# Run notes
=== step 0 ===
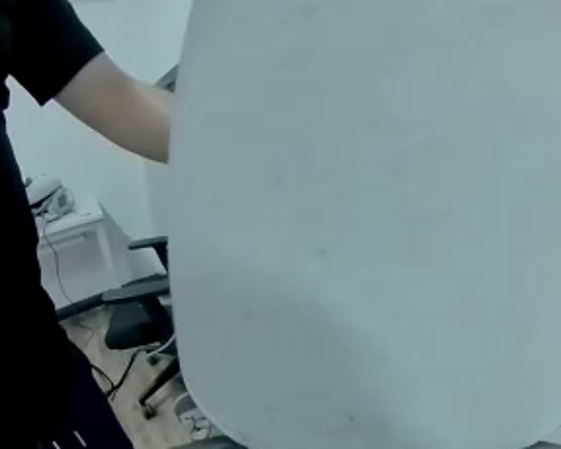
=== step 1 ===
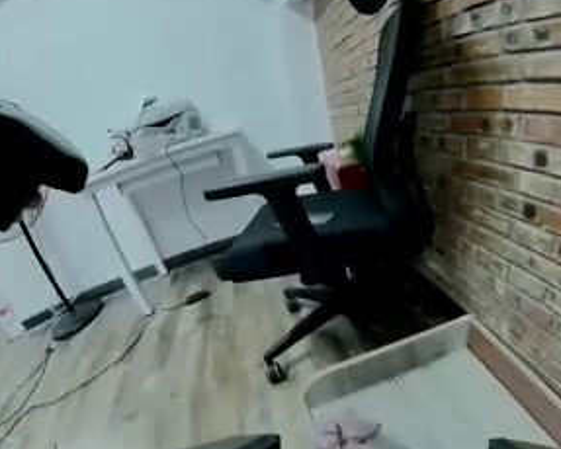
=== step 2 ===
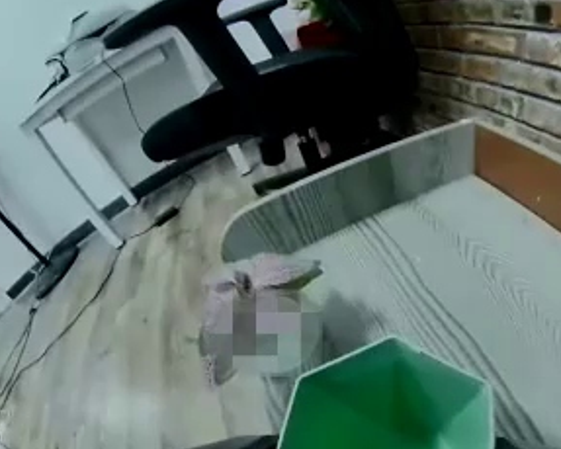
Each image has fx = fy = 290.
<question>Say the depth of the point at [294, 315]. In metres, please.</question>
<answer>0.162m</answer>
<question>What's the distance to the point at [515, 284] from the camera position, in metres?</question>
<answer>0.170m</answer>
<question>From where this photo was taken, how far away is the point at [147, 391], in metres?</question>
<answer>0.758m</answer>
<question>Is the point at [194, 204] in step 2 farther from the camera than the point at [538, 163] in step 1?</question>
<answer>Yes</answer>
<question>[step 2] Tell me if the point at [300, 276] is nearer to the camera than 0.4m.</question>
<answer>Yes</answer>
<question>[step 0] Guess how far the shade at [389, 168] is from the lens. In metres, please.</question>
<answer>0.047m</answer>
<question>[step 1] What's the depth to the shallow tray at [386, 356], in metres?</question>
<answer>0.389m</answer>
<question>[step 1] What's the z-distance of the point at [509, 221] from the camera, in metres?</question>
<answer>0.555m</answer>
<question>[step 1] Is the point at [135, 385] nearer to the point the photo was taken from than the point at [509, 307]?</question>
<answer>No</answer>
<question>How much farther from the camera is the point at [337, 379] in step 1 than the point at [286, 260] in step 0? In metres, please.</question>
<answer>0.337m</answer>
